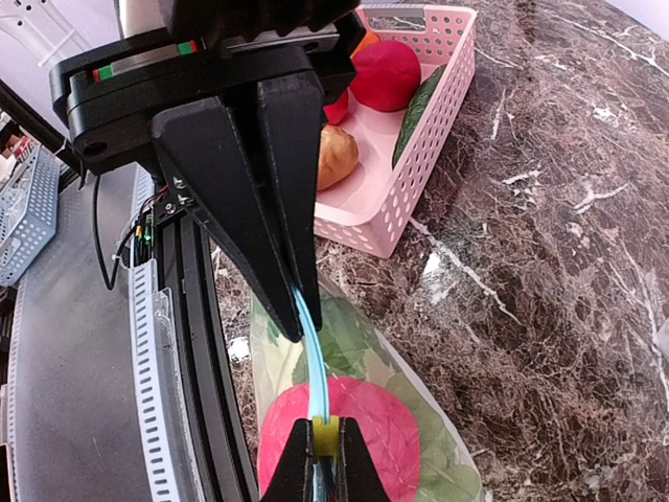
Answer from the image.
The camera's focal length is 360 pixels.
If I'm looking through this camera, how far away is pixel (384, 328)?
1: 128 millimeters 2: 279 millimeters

2

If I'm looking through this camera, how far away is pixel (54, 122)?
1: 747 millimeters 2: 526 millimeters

2

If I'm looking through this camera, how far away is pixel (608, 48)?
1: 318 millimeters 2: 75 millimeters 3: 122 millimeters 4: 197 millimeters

1

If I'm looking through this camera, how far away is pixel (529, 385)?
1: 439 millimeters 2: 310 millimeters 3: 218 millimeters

3

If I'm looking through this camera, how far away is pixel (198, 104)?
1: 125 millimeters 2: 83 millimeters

2

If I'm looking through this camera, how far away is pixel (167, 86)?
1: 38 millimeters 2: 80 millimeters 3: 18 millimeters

2

